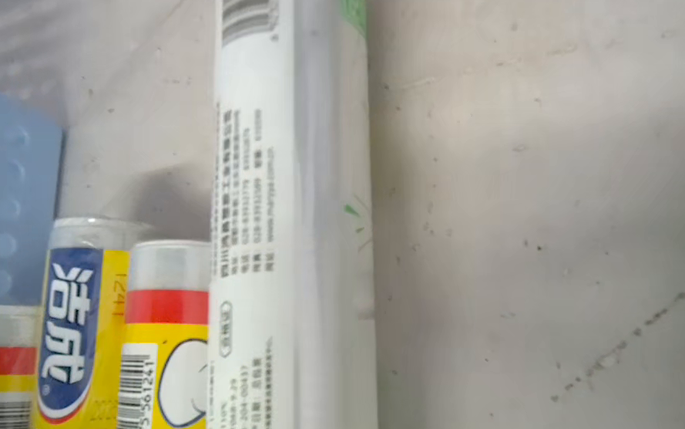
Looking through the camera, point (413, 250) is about 6.7 inches away.
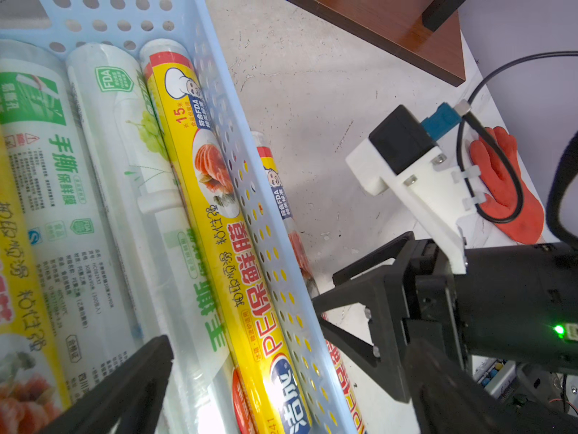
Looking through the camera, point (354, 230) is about 10.7 inches away.
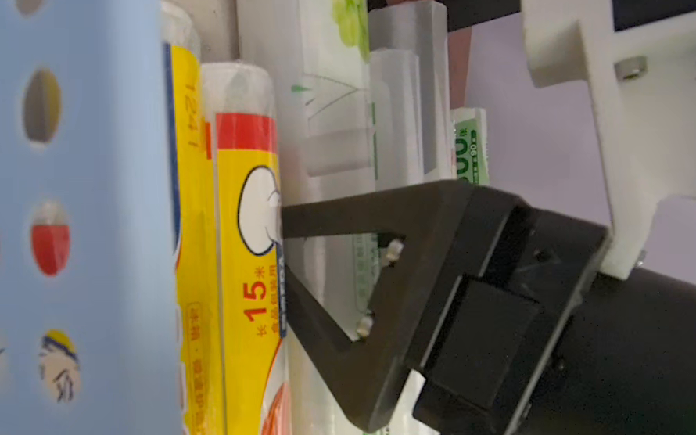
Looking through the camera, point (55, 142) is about 2.3 inches away.
